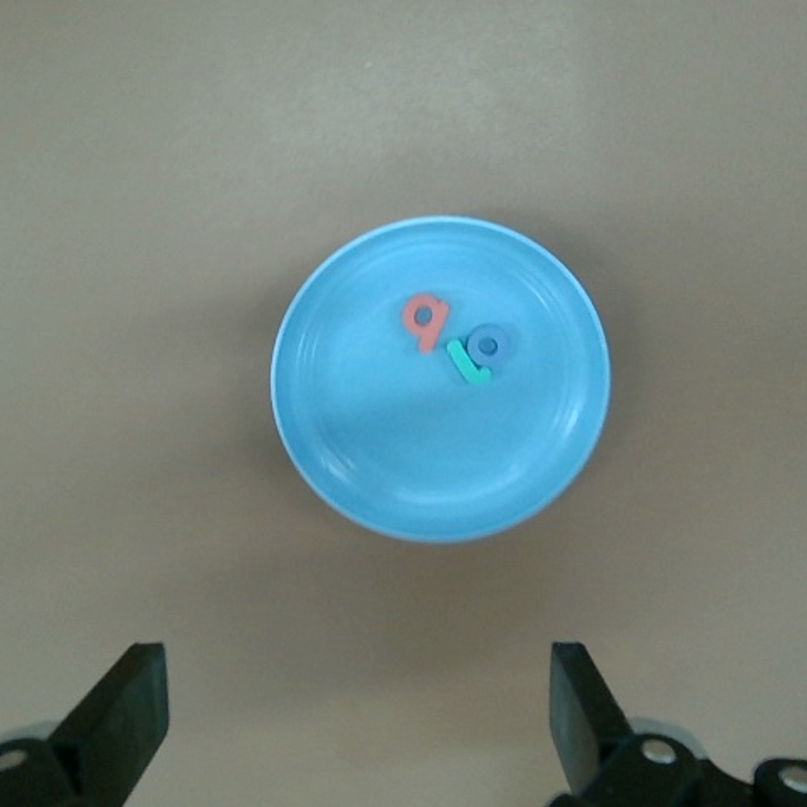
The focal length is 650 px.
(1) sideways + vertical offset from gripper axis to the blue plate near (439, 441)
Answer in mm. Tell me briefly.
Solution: Approximately 33 millimetres right and 22 millimetres up.
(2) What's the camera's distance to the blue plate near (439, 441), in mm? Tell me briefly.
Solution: Roughly 406 millimetres.
